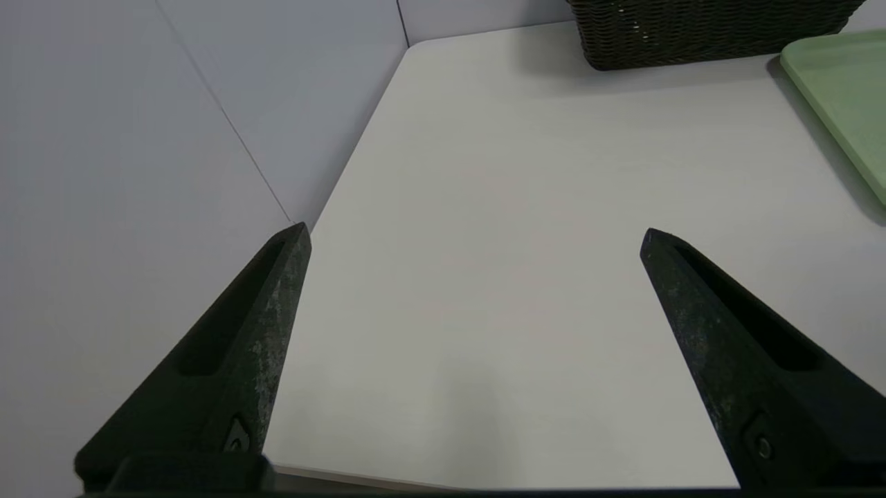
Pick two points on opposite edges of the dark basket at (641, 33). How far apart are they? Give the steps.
Physical size ≈ 22.5 cm
Opposite edges: (580, 34), (821, 34)
Apparent size = 821 − 580 = 241 px
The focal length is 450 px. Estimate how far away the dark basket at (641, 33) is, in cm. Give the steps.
Distance = focal length × physical size ÷ apparent size = 450 × 22.5 ÷ 241 = 42.0 cm
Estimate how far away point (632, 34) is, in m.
0.446
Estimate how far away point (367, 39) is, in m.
0.550
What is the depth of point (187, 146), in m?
0.294
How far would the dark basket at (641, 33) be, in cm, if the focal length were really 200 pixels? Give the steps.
Distance = focal length × physical size ÷ apparent size = 200 × 22.5 ÷ 241 = 18.7 cm
